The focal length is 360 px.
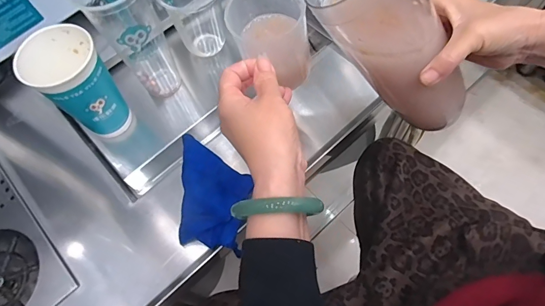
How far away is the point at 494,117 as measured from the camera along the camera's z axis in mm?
1265

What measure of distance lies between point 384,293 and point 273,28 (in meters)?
0.351

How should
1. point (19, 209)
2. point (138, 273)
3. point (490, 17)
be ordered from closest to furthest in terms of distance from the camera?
point (490, 17), point (19, 209), point (138, 273)

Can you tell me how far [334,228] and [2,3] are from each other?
916 mm

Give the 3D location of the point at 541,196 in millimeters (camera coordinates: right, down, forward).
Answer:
(826, 136, 1113)

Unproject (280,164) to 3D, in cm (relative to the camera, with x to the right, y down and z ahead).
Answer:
(0.6, 0.9, 26.0)

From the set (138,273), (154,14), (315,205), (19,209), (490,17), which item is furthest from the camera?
(138,273)

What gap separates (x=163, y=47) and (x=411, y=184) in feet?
1.371

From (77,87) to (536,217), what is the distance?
1.230 m

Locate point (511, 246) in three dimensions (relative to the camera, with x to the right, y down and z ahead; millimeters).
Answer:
(295, 116, 444)

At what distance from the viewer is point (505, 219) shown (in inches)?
18.26

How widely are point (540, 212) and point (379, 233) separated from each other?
2.767 feet

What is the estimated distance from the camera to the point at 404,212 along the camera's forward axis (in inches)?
21.16

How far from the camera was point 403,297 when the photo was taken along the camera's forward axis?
18.04 inches

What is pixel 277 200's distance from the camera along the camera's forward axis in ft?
0.839

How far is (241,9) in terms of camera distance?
1.203 ft

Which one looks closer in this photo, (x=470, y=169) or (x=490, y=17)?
(x=490, y=17)

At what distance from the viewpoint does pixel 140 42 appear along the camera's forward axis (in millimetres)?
431

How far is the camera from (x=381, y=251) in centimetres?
52.1

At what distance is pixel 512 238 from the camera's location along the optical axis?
448 millimetres

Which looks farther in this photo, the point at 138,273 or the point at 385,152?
the point at 138,273

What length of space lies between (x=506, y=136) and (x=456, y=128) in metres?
0.173

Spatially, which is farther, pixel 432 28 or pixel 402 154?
pixel 402 154
